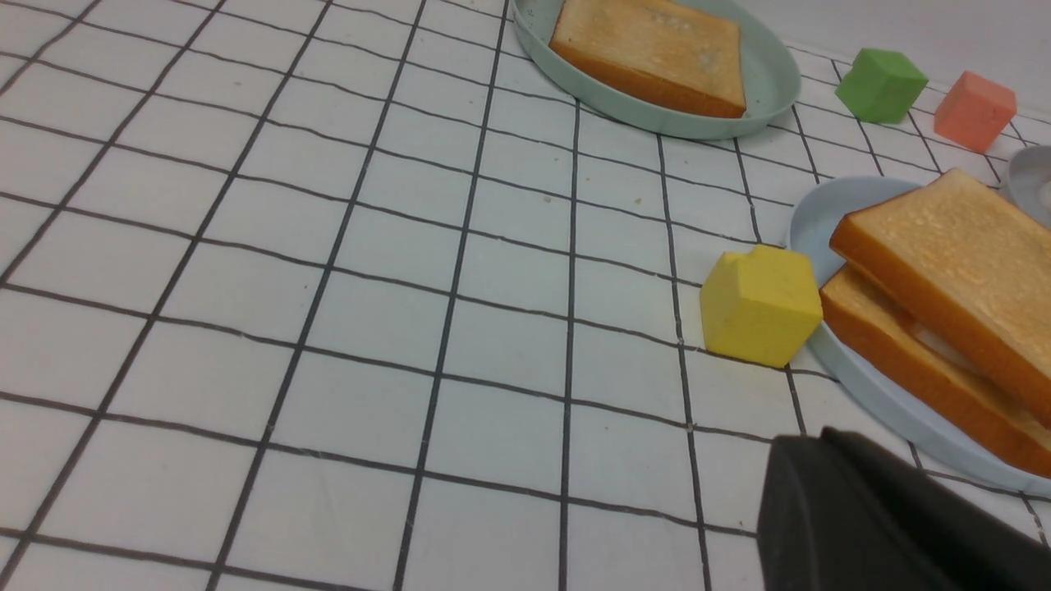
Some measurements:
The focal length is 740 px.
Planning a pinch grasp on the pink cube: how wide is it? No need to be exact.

4 centimetres

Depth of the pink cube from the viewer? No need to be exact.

51 centimetres

